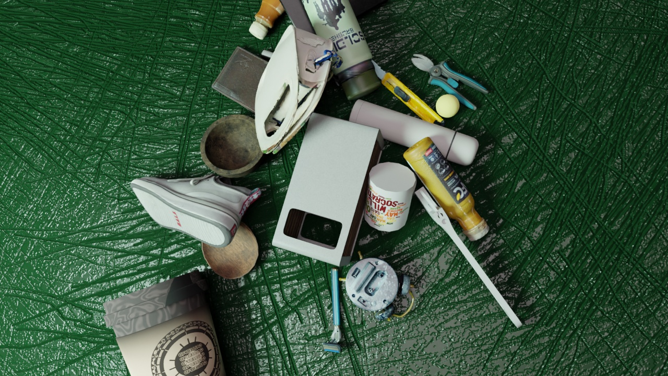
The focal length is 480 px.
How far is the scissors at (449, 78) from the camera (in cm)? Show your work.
Opposite edges: (411, 59), (488, 93)
Actual size parallel to the image plane: about 15.0 cm
Size in pixels = sqrt((488 - 411)^2 + (93 - 59)^2) = 84 px
Distance from the camera = focal length * actual size / size in pixels = 480 * 15.0 / 84 = 85.7 cm
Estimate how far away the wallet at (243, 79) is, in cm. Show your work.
Opposite edges: (258, 56), (232, 100)
Actual size parallel to the image plane: about 9.7 cm
Size in pixels = sqrt((258 - 232)^2 + (100 - 56)^2) = 51 px
Distance from the camera = focal length * actual size / size in pixels = 480 * 9.7 / 51 = 91.3 cm
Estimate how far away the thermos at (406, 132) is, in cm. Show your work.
Opposite edges: (350, 112), (475, 154)
Actual size parallel to the image plane: about 23.0 cm
Size in pixels = sqrt((475 - 350)^2 + (154 - 112)^2) = 132 px
Distance from the camera = focal length * actual size / size in pixels = 480 * 23.0 / 132 = 83.6 cm
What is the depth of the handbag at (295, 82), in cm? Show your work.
Opposite edges: (314, 34), (263, 153)
Actual size parallel to the image plane: about 21.6 cm
Size in pixels = sqrt((314 - 263)^2 + (153 - 34)^2) = 129 px
Distance from the camera = focal length * actual size / size in pixels = 480 * 21.6 / 129 = 80.4 cm
